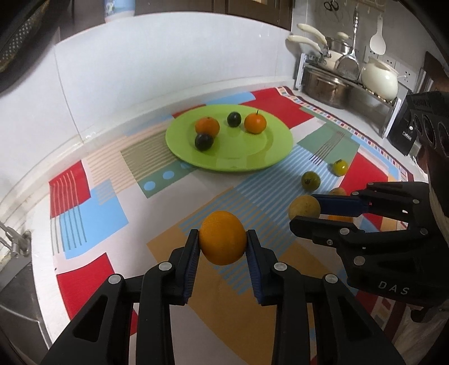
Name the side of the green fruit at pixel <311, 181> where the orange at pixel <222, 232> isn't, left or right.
right
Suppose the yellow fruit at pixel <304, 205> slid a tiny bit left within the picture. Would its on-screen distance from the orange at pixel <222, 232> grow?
no
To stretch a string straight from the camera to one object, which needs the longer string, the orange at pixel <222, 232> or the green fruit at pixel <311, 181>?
the green fruit
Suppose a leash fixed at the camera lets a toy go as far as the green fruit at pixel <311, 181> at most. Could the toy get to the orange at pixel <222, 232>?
yes
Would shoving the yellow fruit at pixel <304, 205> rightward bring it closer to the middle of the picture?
no
